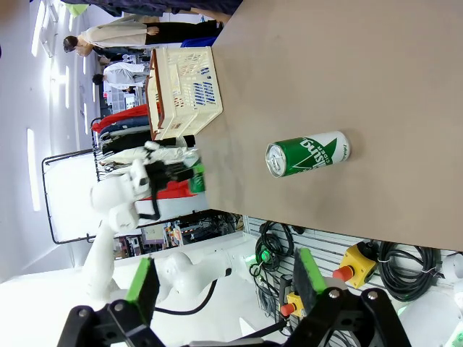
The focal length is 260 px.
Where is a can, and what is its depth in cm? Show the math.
Position in the image: (306, 155)
Edges: (305, 137), (311, 169)
Span in the image = √((311 − 305)² + (169 − 137)²) = 33 px
True span ≈ 4.7 cm
Distance from the camera = focal length × true span / span in the image = 260 × 4.7 / 33 = 37.0 cm
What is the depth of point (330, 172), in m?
0.450
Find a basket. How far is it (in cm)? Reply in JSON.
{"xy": [182, 92], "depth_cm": 79.9}
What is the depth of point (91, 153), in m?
2.665
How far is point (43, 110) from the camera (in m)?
3.389
